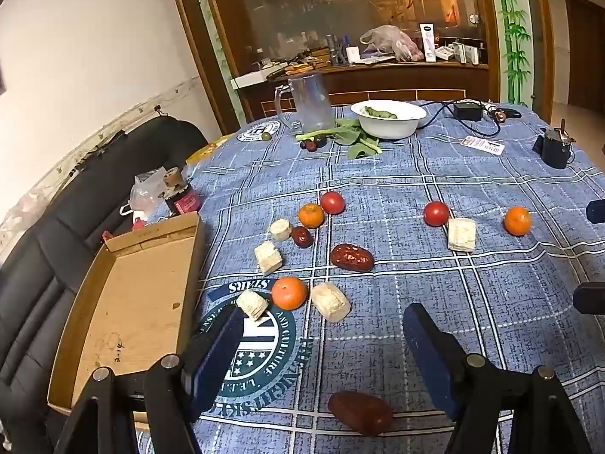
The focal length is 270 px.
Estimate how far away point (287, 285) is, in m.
0.247
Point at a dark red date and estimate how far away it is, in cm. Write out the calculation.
Position in the image: (348, 256)
Edge pixels: (330, 253), (373, 262)
Span in pixels = sqrt((373 - 330)**2 + (262 - 253)**2) = 44 px
Actual span ~ 4.4 cm
Distance = focal length * actual span / span in pixels = 270 * 4.4 / 44 = 27.0 cm
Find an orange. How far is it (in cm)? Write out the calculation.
Position in the image: (289, 291)
Edge pixels: (289, 276), (289, 310)
Span in pixels = 310 - 276 = 34 px
Actual span ~ 3.2 cm
Distance = focal length * actual span / span in pixels = 270 * 3.2 / 34 = 25.4 cm
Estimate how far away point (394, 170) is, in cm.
38.9
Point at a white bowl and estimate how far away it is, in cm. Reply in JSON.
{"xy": [387, 128], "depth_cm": 45.2}
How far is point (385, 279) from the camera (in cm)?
25.8
